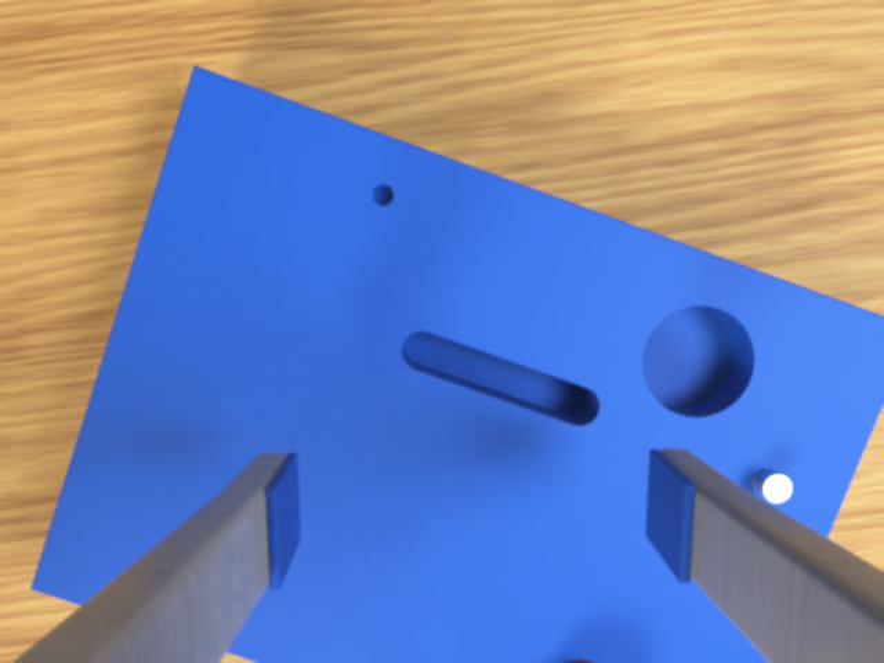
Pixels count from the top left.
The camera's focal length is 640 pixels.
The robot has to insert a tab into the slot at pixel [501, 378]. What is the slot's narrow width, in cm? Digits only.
1.1
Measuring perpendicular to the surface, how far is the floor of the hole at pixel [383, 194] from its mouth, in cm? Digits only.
0.5
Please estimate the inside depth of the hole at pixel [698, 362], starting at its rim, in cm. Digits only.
1.3
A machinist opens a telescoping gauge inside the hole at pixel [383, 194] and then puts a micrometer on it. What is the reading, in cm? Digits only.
0.6
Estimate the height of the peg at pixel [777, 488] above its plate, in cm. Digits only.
0.6
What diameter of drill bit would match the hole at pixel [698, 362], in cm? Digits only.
3.1
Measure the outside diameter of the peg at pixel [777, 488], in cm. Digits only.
0.8
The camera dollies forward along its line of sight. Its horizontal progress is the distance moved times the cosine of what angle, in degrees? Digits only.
85
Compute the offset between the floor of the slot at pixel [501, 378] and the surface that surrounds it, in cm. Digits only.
1.5
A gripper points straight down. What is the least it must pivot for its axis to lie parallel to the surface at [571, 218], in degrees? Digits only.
90
